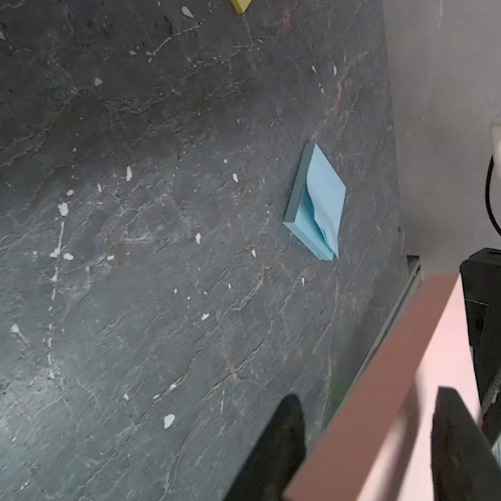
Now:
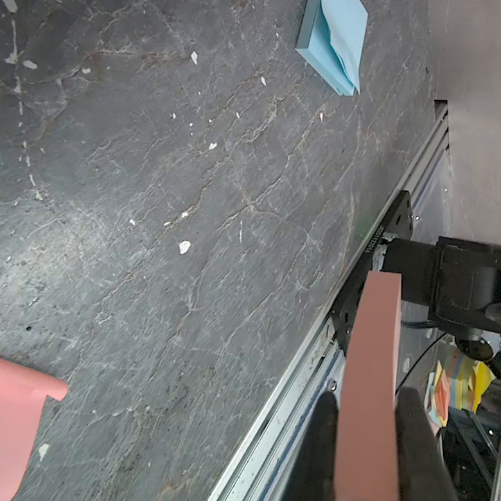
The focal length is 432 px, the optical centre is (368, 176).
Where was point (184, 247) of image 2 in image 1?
[168, 421]
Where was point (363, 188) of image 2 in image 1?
[341, 349]
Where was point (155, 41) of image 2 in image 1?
[168, 227]
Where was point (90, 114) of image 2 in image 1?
[107, 295]
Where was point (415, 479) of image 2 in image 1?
on the gripper
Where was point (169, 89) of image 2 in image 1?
[175, 267]
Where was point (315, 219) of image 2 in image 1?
[293, 383]
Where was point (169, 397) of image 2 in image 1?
out of view
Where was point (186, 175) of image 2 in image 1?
[179, 346]
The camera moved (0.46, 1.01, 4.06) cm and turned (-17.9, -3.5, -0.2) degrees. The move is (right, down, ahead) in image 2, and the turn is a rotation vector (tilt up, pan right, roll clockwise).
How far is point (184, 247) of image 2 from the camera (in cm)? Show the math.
Match in image 1: (168, 421)
Lens distortion: small, but non-square pixels can throw off triangulation
Estimated depth ~ 23.6 cm
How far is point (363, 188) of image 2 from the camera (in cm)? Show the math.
Match in image 1: (341, 349)
Lens distortion: small, but non-square pixels can throw off triangulation
Estimated depth ~ 44.7 cm
